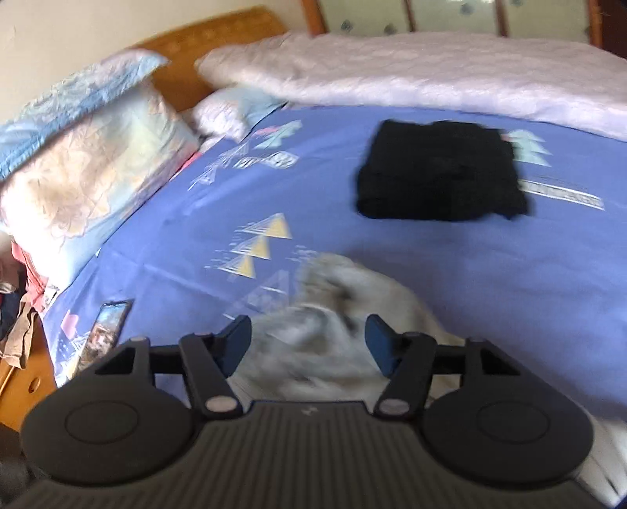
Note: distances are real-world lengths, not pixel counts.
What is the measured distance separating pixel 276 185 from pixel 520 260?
0.45m

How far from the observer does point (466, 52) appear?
2.395 feet

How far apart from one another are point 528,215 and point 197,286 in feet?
1.65

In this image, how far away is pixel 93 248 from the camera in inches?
20.95

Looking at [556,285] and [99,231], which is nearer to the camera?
[556,285]

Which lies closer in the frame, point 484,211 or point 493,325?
point 493,325

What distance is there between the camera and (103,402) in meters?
0.05

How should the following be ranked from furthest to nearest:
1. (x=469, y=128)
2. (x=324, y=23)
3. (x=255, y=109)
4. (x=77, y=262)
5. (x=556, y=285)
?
(x=324, y=23) > (x=255, y=109) > (x=77, y=262) > (x=469, y=128) > (x=556, y=285)

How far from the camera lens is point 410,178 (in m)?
0.37

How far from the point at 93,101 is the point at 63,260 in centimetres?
37.7

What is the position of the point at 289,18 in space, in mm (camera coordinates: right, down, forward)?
(-123, -1485, 1421)

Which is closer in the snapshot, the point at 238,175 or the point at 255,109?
the point at 238,175

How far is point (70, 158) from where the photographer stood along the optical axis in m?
0.49

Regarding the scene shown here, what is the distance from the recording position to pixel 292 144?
2.216 feet

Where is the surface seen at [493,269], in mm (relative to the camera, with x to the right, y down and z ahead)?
(217, 21, 293)

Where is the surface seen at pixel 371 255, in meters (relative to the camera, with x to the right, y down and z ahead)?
(0.080, 0.004, 0.369)

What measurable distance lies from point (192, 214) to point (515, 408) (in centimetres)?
63.0

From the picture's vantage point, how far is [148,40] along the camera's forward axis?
828 millimetres

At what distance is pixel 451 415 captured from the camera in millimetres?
50

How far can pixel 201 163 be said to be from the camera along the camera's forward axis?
2.560 feet

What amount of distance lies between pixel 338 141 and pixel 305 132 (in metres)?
0.12

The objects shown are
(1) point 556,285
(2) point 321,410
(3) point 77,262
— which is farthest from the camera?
(3) point 77,262

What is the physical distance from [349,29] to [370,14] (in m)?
0.20
